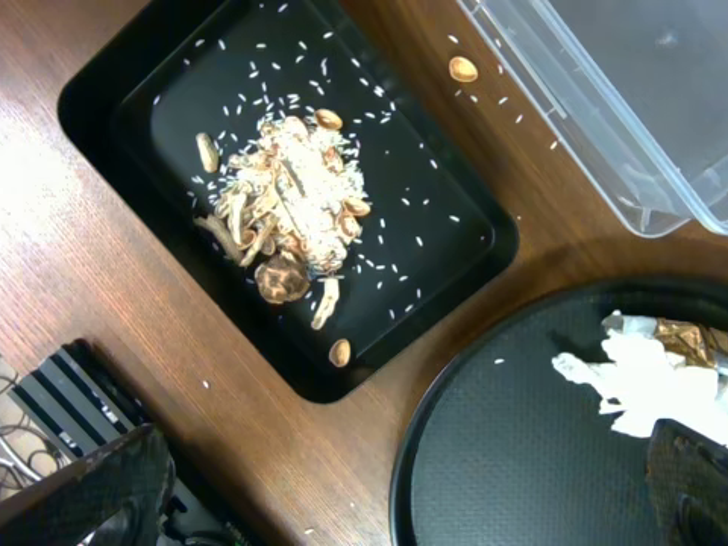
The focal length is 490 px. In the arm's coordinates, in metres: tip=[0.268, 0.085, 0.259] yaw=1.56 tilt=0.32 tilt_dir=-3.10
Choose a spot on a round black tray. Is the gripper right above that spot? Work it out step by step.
Round black tray: pixel (517, 470)
Going straight down, the gripper lands at: (414, 271)
Gap right in the picture: about 0.083 m
Gap up in the picture: about -0.154 m
Picture right, in the arm's axes = (cos(yaw), sin(yaw)) = (cos(1.56), sin(1.56)) = (0.011, 1.000)
Picture up, in the arm's axes = (-sin(yaw), cos(yaw)) = (-1.000, 0.011)
Move = gap right * picture right + gap up * picture up = 0.083 * (0.011, 1.000) + (-0.154) * (-1.000, 0.011) = (0.155, 0.081) m
Target = tip + move = (0.268, 0.085) + (0.155, 0.081) = (0.423, 0.166) m
Length of the move = sqrt(0.155^2 + 0.081^2) = 0.175 m
Lined up (within 0.02 m)? 0.175 >= 0.02, so no
